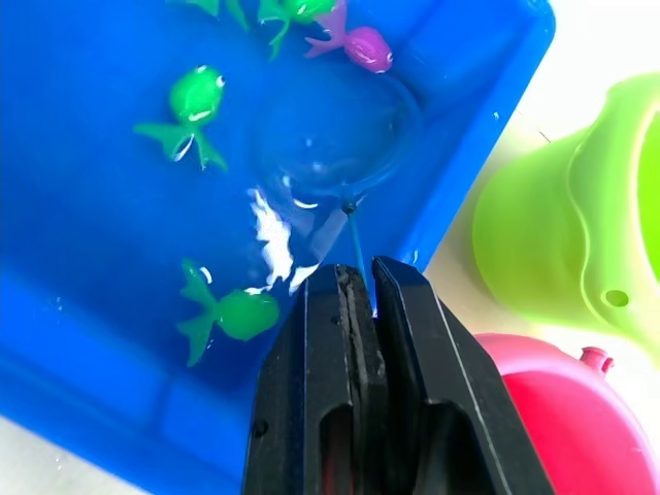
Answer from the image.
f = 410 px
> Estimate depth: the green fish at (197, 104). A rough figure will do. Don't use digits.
sixteen centimetres
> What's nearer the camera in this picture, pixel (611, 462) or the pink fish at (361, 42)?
pixel (611, 462)
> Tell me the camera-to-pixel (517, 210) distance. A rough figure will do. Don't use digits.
eighteen centimetres
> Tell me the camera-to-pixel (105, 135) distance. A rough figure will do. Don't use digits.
sixteen centimetres
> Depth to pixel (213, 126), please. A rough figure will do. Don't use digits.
seventeen centimetres
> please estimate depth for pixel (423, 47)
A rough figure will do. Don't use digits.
eighteen centimetres
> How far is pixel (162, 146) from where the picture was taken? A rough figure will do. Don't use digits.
sixteen centimetres
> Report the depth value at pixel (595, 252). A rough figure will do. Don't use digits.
thirteen centimetres
